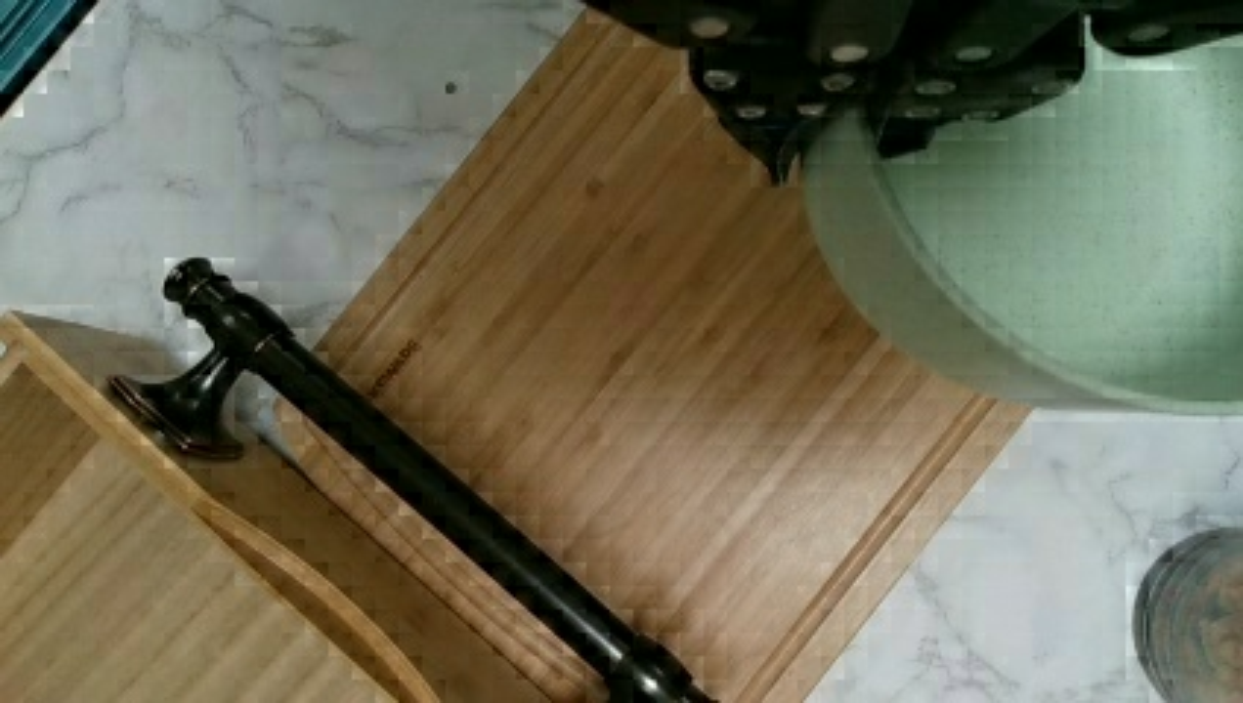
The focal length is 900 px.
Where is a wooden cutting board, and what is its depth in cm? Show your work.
Pixel: (631, 364)
Opposite edges: (460, 172), (911, 560)
Size in pixels = sqrt((911 - 460)**2 + (560 - 172)**2) = 595 px
Actual size ~ 30.2 cm
Distance from the camera = focal length * actual size / size in pixels = 900 * 30.2 / 595 = 45.7 cm
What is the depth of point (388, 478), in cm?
38.6
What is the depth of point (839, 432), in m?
0.443
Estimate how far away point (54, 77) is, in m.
0.519
